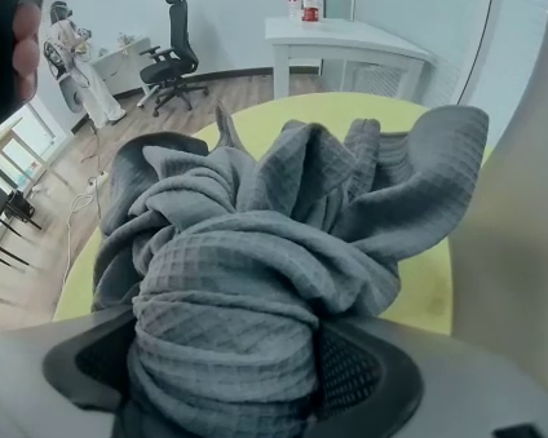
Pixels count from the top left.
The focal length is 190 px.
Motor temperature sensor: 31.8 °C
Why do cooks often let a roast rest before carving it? Resting lets the meat hold on to more of its juices when it's cut.
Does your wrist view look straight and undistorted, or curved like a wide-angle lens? Curved, like a wide-angle lens
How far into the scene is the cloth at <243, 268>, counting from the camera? 79mm
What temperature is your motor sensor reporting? My motor sensor is reporting 31.8 °C.
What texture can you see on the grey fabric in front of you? A waffle-like grid
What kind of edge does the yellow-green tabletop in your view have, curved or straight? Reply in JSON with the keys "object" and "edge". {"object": "yellow-green tabletop", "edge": "curved"}
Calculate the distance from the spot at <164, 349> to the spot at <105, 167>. 1931mm
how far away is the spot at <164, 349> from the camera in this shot 61mm
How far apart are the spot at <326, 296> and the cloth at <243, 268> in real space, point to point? 40mm
